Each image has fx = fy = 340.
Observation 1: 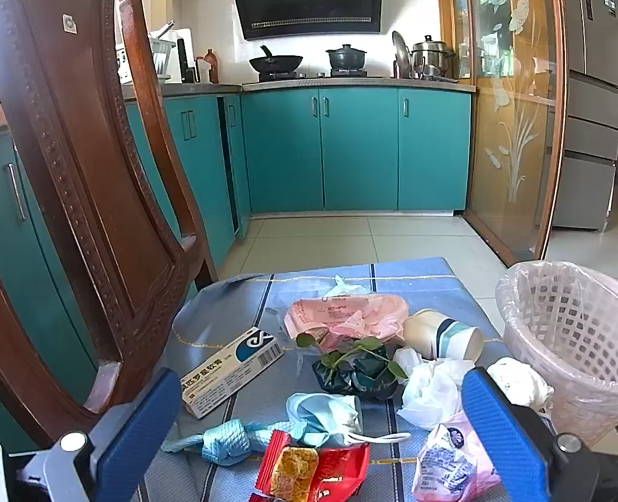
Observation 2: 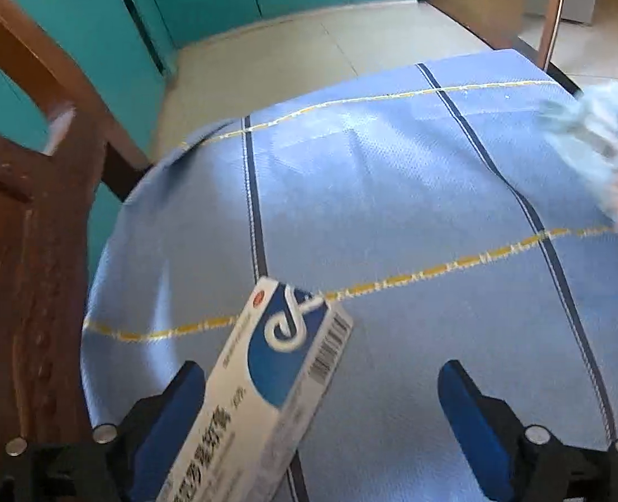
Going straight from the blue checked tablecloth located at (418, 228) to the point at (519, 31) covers 1255 millimetres.
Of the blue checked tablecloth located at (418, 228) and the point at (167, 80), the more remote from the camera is the point at (167, 80).
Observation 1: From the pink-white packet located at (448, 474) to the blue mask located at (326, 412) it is 116 millimetres.
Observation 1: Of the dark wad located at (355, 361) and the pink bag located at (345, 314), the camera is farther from the pink bag.
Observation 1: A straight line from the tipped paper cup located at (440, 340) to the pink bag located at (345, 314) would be 105 millimetres long.
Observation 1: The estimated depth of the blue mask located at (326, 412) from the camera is 269 millimetres.
